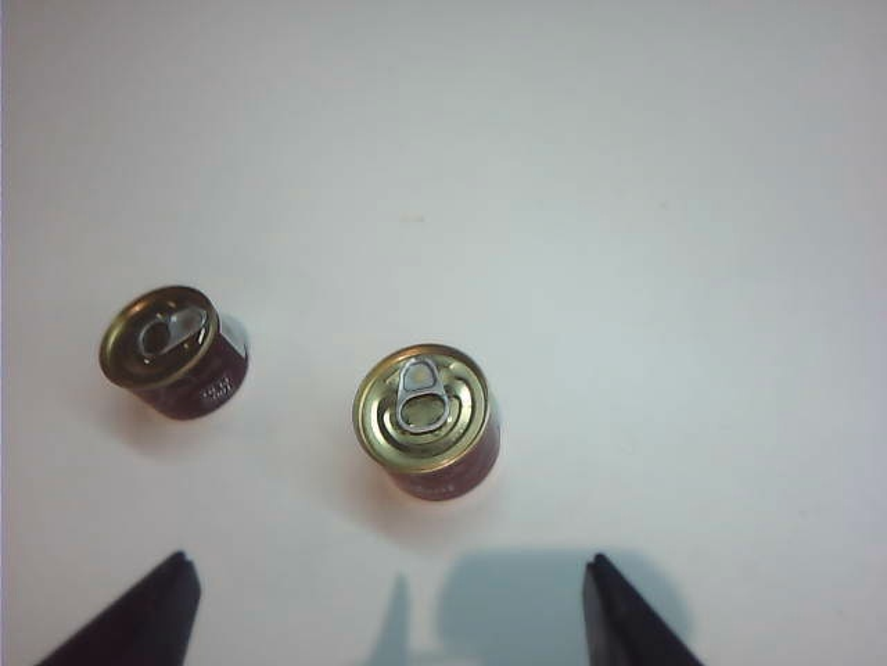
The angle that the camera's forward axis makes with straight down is 34 deg.
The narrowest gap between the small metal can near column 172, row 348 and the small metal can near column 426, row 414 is 8 cm.
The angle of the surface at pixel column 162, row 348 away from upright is 89 deg.
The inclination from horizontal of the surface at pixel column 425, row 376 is 2 deg.
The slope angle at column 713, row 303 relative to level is 0 deg.
